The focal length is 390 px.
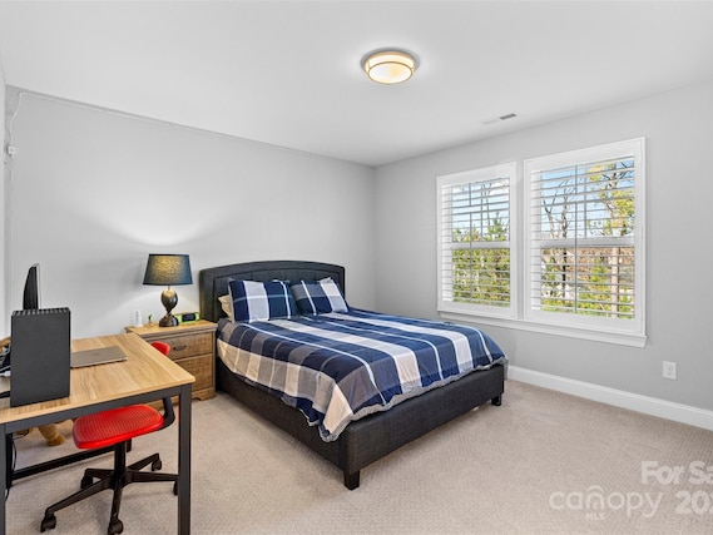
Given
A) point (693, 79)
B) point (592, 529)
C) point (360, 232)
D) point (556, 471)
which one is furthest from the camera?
point (360, 232)

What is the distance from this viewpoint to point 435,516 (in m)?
1.86

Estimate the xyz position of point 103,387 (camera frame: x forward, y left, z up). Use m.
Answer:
(1.54, 0.98, -0.46)

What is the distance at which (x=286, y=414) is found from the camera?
2.58m

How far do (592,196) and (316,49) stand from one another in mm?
2528

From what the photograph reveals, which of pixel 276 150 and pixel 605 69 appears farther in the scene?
pixel 276 150

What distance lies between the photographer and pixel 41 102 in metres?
3.04

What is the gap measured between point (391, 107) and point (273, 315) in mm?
2142

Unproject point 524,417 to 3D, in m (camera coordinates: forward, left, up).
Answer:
(2.95, -1.29, -1.15)

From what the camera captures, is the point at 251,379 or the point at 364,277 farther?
the point at 364,277

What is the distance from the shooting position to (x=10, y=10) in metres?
2.00

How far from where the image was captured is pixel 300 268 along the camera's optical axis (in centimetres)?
452

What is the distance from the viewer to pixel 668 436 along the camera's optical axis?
8.48 feet

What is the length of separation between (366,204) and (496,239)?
6.29 feet

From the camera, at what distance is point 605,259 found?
318 centimetres

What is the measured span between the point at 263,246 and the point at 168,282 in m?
1.23

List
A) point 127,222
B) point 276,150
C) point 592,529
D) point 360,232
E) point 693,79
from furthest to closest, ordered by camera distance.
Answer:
point 360,232 → point 276,150 → point 127,222 → point 693,79 → point 592,529

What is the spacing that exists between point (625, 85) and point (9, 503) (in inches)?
178

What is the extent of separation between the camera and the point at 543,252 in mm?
3601

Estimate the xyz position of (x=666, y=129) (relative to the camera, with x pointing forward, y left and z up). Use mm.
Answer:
(2848, -2328, 1036)

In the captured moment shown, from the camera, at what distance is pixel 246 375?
302 cm

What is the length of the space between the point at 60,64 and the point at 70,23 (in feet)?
1.87

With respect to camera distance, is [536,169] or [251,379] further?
[536,169]
